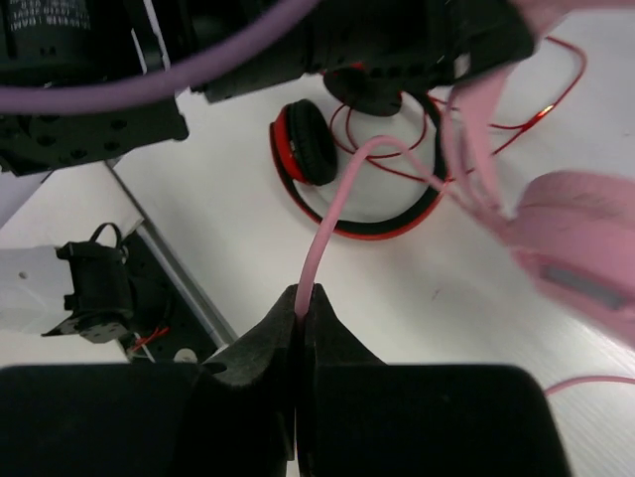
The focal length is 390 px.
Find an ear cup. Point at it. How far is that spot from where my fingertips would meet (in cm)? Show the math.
Where the fingertips would meet: at (305, 292), depth ≈ 14.9 cm
Ear cup: at (310, 134), depth ≈ 37.1 cm
Forward = object depth − fingertip depth = 37.1 − 14.9 = 22.2 cm
Right of the fingertips ≈ -0.4 cm
Down from the fingertips ≈ -12.0 cm
Total distance = √(forward² + right² + down²) = √(22.2² + (-0.4)² + (-12.0)²) = 25.2 cm
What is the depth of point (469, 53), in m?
0.191
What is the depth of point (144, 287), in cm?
43.0
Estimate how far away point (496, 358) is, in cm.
35.3
